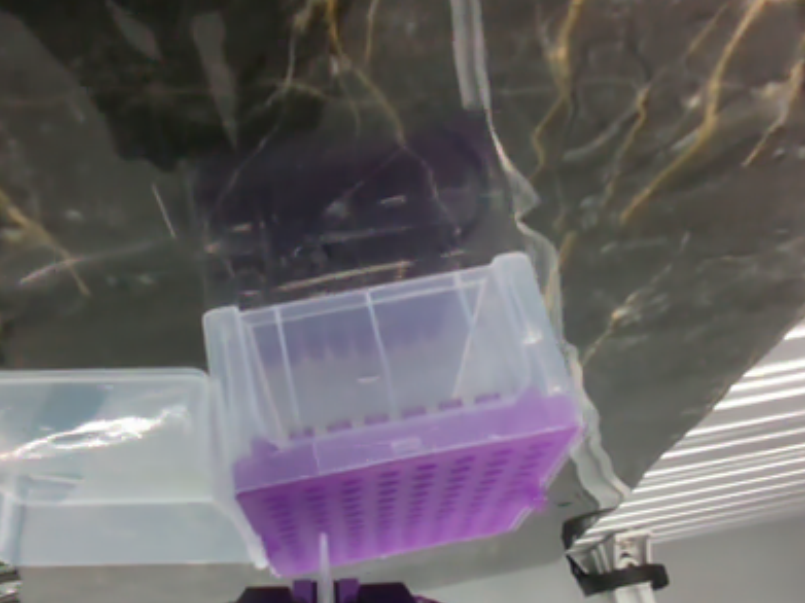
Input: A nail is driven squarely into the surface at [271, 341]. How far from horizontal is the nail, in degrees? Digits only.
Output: 2
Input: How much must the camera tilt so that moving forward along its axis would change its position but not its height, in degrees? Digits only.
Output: 24
